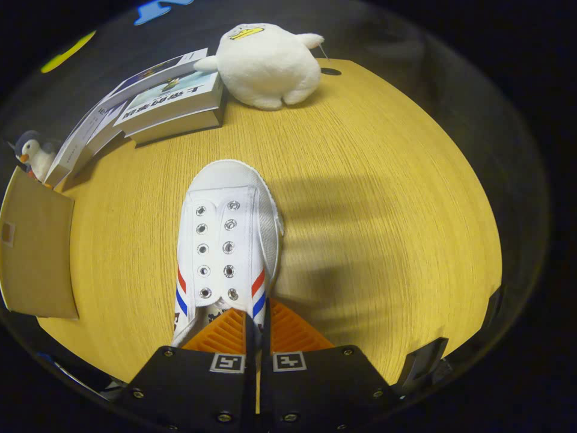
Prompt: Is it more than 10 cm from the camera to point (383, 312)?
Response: Yes.

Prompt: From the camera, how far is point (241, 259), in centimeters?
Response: 12.7 cm.

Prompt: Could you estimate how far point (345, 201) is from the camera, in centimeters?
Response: 20.5 cm.

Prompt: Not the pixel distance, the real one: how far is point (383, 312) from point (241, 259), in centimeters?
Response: 15.5 cm.

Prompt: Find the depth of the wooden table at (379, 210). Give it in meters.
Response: 0.202 m.

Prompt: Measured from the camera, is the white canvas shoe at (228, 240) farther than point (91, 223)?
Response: No.

